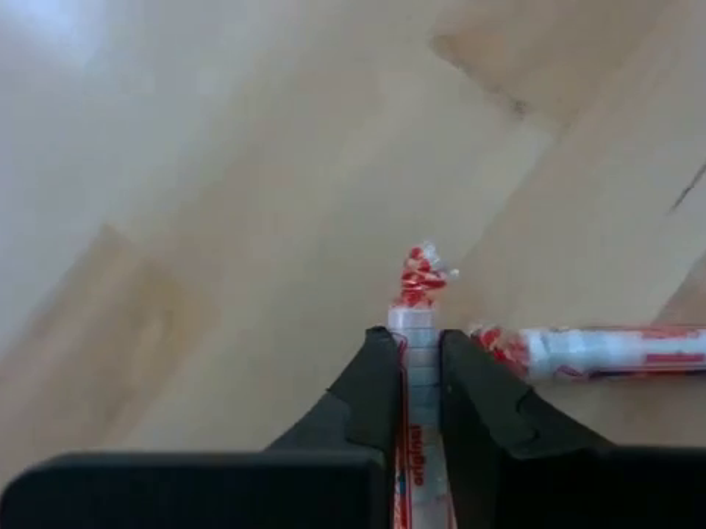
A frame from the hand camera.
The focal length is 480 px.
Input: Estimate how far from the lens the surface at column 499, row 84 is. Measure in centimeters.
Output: Depth: 12 cm.
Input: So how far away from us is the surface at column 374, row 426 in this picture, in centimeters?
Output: The camera is 7 cm from the surface at column 374, row 426.
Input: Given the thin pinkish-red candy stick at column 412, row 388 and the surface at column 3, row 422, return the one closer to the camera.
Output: The thin pinkish-red candy stick at column 412, row 388.
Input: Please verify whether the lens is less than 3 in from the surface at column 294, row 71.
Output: No
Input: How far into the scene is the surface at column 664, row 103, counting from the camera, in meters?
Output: 0.12 m, roughly.
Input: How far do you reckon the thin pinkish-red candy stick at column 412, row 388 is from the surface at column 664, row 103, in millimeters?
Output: Just about 97 mm.
